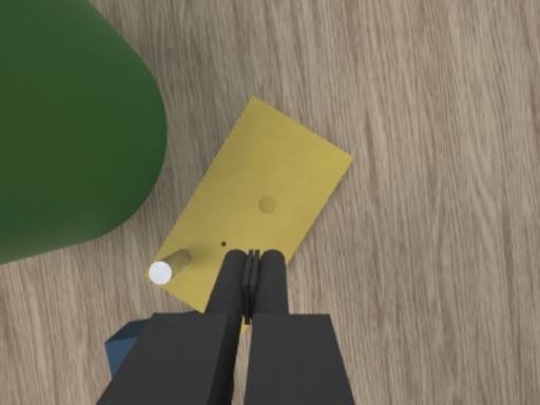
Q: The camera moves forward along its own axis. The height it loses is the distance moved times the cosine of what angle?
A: about 2 deg
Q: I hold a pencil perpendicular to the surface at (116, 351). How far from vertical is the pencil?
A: about 0 deg
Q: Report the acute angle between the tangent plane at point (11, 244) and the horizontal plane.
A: about 89 deg
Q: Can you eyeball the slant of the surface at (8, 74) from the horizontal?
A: about 89 deg
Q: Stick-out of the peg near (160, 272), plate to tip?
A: about 0.04 m
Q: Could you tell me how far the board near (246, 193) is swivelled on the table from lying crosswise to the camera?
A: about 58 deg
